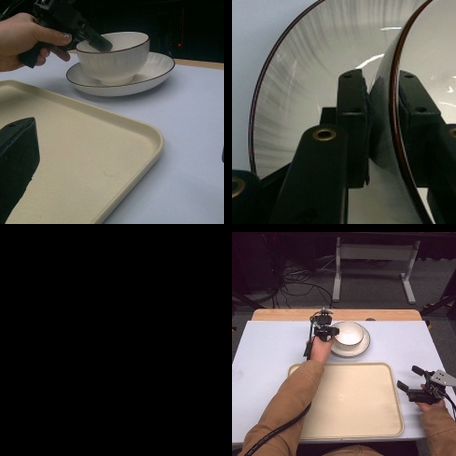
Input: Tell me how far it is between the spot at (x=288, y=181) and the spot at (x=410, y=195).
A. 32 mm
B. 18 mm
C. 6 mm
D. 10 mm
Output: A.
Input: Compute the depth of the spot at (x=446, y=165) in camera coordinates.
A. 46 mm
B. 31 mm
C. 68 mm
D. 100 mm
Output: C.
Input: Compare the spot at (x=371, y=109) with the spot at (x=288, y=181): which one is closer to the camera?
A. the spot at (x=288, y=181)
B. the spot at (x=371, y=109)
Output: A.
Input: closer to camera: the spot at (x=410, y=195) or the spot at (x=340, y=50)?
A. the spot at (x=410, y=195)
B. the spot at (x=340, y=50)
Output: A.
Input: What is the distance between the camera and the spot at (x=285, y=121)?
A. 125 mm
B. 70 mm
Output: A.
